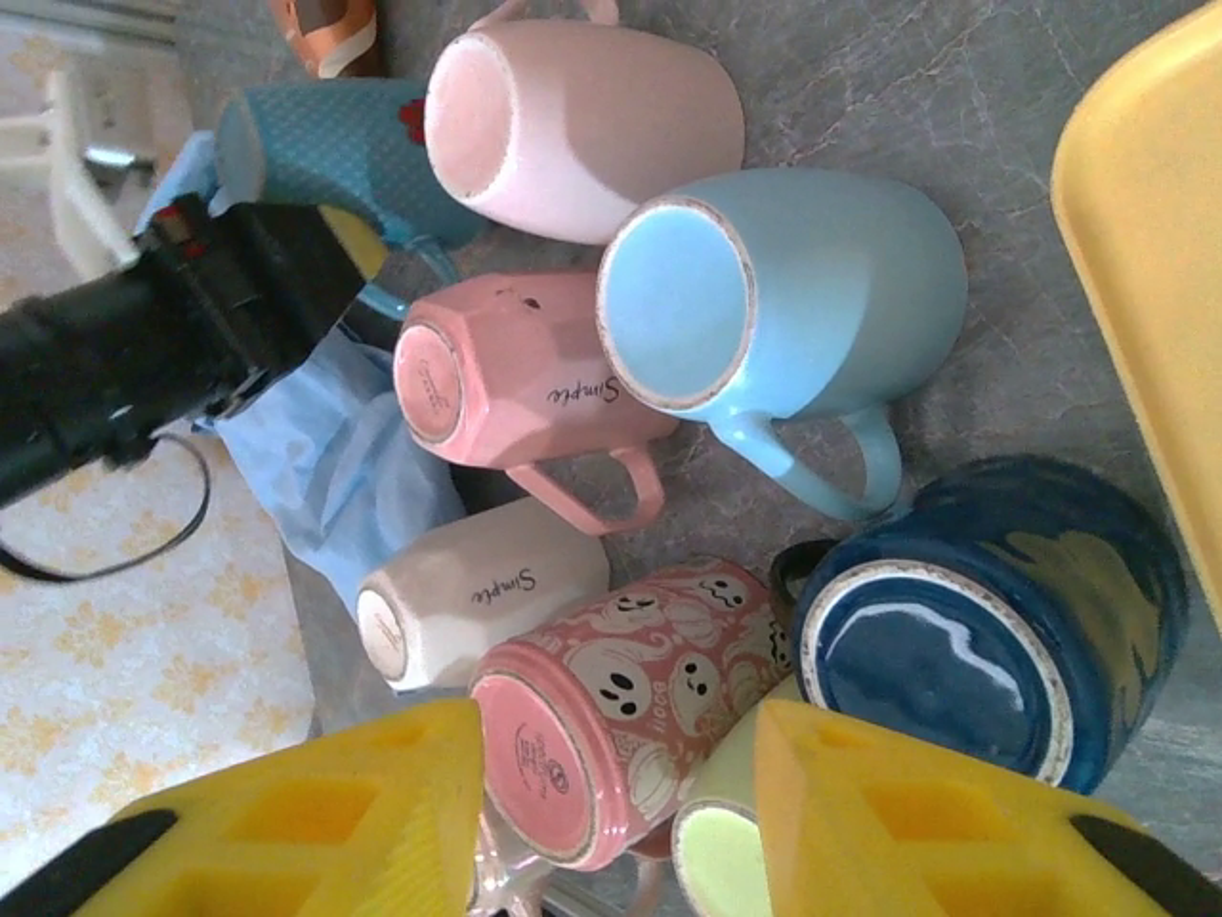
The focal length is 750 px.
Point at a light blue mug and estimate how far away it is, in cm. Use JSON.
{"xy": [783, 287], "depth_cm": 18.6}
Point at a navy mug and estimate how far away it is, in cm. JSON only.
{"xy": [974, 612], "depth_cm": 17.8}
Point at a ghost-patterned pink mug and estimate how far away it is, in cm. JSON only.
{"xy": [631, 717], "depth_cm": 25.3}
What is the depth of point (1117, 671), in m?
0.17
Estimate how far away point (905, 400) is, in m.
0.27
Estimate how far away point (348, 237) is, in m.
0.31
